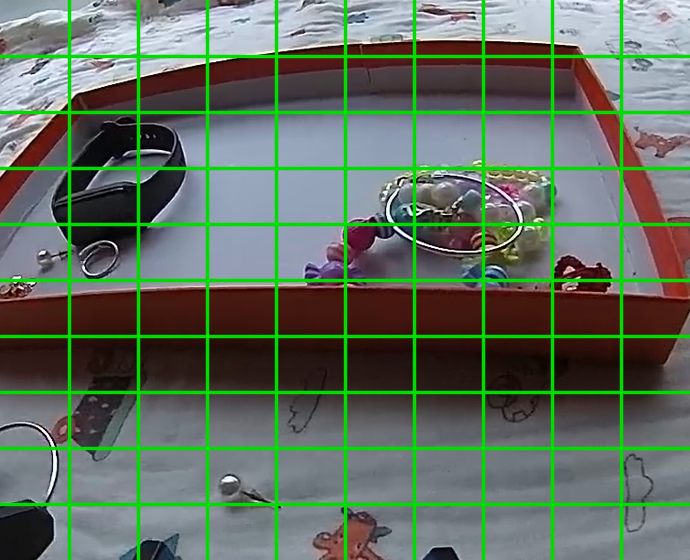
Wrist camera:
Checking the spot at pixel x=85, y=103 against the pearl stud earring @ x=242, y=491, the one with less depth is the pearl stud earring @ x=242, y=491.
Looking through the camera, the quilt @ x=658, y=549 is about 11.7 cm away.
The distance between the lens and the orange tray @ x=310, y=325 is 16.9 cm.
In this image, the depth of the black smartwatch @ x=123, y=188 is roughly 22.9 cm.
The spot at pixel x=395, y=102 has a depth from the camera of 29.3 cm.
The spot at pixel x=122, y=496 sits 15.0 cm from the camera.
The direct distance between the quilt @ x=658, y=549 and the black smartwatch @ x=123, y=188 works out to 23.5 cm.
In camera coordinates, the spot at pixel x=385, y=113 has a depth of 28.5 cm.
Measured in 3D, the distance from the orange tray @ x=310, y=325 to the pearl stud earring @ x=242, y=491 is 5.3 cm.
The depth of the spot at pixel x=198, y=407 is 17.0 cm.
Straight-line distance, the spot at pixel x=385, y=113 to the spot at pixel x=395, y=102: 1.4 cm.
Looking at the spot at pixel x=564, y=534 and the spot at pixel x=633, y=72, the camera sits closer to the spot at pixel x=564, y=534.
